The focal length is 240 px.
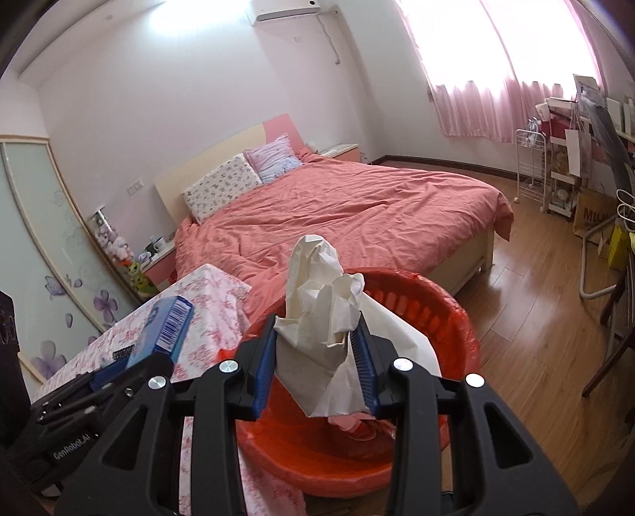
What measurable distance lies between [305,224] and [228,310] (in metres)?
0.754

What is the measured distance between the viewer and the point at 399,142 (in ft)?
8.631

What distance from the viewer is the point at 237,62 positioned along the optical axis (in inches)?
70.51

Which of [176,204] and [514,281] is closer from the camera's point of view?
[514,281]

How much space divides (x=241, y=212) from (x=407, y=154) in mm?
2096

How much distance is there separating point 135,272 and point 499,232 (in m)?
2.779

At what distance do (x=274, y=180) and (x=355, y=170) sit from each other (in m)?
0.824

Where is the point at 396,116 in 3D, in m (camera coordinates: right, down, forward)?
(0.937, -1.656, 2.406)

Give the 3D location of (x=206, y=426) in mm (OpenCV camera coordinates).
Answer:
(-29, 44, 49)

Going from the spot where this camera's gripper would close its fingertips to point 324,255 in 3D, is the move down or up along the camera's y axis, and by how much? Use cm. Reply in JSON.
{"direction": "up", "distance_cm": 3.8}

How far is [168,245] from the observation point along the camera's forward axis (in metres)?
1.944

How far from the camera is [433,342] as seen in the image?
0.279 meters

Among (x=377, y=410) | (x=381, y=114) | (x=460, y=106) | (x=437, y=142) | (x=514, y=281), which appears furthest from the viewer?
(x=381, y=114)

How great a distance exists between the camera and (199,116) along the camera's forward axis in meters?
1.869

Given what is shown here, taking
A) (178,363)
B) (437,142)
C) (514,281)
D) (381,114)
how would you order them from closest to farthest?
(178,363), (514,281), (437,142), (381,114)

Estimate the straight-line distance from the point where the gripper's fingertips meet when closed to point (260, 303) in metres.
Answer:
0.652

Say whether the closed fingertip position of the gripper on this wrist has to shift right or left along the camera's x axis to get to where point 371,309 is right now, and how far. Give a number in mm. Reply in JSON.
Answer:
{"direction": "right", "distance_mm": 31}

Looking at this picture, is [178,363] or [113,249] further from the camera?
[113,249]

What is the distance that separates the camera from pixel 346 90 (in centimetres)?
242.6

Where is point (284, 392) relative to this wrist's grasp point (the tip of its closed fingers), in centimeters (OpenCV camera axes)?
(-4.8, 15.8, 18.7)

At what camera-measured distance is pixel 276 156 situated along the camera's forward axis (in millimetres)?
2150

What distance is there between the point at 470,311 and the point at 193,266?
1.452 metres

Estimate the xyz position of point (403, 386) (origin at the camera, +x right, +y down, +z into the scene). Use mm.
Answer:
(28, 41, 68)

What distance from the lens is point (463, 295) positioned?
1.035m

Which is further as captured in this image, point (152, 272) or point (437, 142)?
point (437, 142)

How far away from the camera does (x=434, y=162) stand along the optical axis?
7.733 ft

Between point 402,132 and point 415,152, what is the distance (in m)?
0.286
